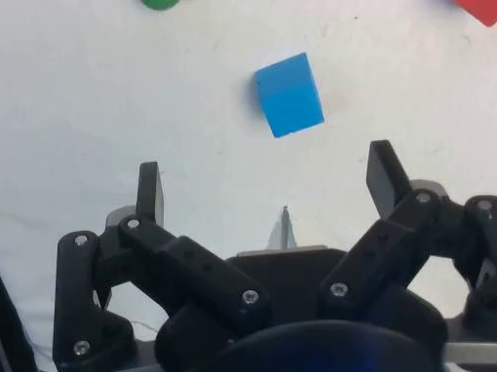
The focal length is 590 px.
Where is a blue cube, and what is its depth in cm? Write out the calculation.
Position in the image: (289, 95)
Opposite edges: (278, 63), (300, 130)
Apparent span = sqrt((300 - 278)^2 + (130 - 63)^2) = 71 px
Real span ≈ 6.7 cm
Depth = focal length * real span / apparent span = 590 * 6.7 / 71 = 55.7 cm
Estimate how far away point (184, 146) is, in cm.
64.6
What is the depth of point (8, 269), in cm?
79.7
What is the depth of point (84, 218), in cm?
72.7
